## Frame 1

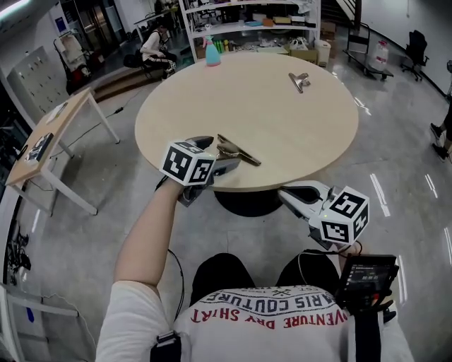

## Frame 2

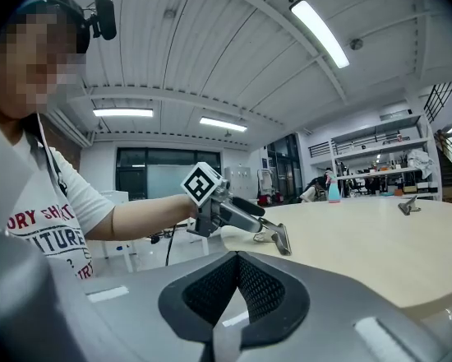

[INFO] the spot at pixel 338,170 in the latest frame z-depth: 6.2 ft
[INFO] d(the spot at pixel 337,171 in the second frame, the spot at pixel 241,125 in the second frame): 7.6 ft
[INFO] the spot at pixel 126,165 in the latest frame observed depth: 11.4 ft
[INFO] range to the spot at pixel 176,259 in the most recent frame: 5.4 ft
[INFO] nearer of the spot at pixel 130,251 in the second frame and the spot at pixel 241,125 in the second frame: The spot at pixel 130,251 in the second frame
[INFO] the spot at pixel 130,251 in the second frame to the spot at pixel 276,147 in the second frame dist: 18.5 ft
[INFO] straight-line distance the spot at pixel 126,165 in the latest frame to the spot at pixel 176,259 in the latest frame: 11.5 ft
